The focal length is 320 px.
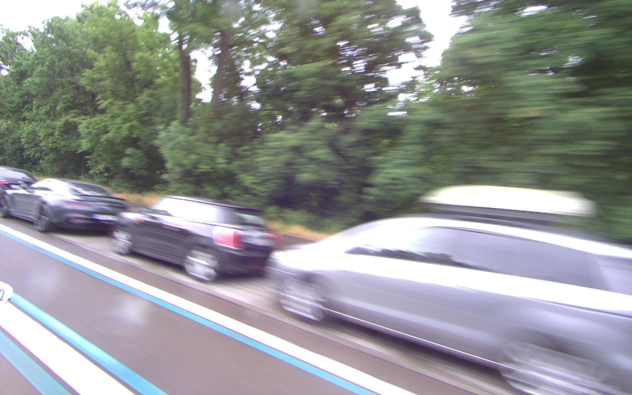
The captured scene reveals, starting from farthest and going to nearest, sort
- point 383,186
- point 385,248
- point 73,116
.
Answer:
point 73,116
point 383,186
point 385,248

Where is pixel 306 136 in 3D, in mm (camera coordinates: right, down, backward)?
(-412, -2580, -12526)

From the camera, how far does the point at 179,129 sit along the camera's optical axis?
14.8 meters

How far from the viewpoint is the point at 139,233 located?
6479 millimetres

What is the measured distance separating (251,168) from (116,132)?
28.3 feet

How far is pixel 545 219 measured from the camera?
3532 mm

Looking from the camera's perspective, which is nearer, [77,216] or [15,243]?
[15,243]

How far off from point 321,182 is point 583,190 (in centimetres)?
693

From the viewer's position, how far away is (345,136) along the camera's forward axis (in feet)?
41.9

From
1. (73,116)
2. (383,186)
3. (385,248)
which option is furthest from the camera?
(73,116)

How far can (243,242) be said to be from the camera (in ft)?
19.0

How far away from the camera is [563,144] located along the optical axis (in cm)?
648

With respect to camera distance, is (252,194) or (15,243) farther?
(252,194)

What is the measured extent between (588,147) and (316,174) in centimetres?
787

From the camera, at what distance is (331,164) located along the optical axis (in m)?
11.5

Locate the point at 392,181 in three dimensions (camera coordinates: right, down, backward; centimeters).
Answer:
(231, -72, -992)

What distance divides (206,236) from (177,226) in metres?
0.79

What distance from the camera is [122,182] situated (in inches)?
875

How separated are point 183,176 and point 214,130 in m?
3.01

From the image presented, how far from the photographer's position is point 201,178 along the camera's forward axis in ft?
51.6

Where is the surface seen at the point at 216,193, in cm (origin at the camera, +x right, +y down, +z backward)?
(-489, -59, -1567)

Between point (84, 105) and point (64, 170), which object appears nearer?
point (84, 105)

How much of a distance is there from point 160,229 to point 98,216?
3441 mm
